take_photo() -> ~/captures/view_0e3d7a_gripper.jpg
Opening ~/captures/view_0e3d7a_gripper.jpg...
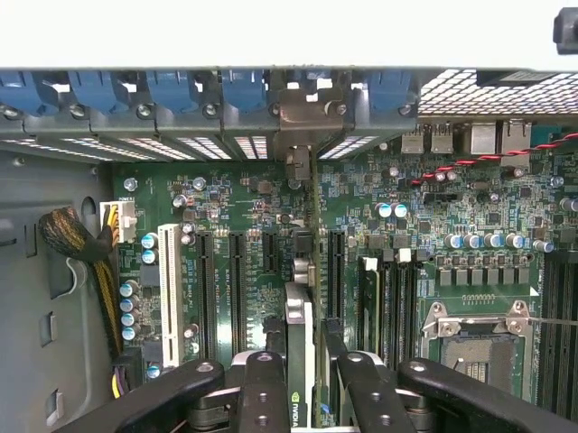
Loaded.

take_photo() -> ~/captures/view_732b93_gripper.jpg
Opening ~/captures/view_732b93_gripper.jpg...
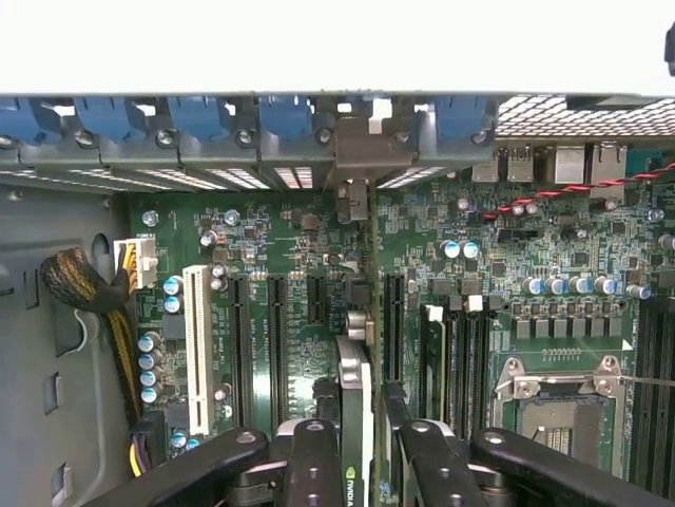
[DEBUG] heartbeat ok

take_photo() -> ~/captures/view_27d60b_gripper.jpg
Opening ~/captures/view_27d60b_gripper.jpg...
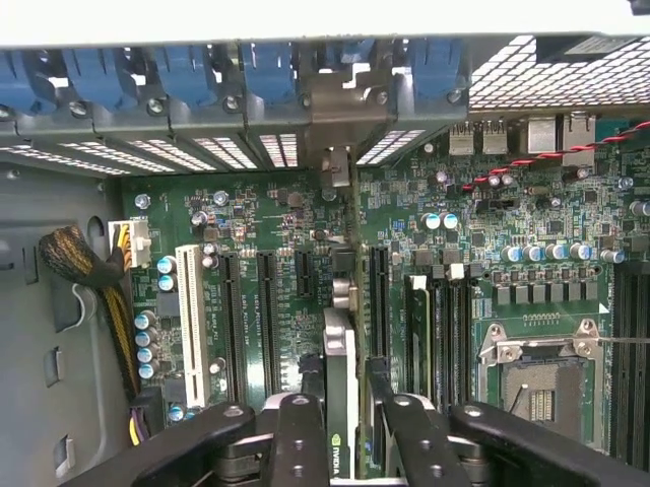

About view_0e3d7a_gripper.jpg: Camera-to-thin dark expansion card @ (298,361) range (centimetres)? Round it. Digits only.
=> 15
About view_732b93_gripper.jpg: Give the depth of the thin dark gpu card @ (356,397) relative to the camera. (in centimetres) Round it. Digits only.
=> 14
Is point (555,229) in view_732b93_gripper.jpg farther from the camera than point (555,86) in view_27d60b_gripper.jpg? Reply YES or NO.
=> YES
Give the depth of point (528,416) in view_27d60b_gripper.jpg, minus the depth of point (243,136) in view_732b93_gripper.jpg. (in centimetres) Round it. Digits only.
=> 13
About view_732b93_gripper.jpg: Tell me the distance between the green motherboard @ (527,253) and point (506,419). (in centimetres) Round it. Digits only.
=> 9
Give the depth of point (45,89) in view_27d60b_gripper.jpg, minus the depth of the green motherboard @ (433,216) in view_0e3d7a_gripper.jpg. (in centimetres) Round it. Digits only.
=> -13
